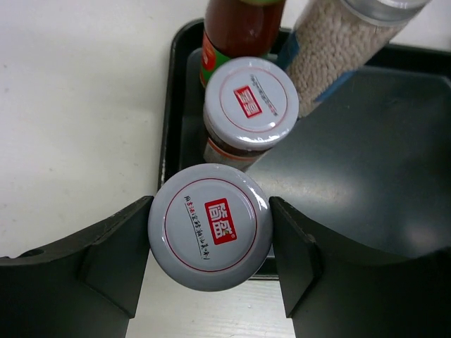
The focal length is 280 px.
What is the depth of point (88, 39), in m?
0.271
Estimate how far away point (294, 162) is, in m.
0.272
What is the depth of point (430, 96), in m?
0.308
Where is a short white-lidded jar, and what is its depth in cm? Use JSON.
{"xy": [210, 218], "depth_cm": 13.4}
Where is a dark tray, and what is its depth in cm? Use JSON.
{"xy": [180, 148], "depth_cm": 25.8}
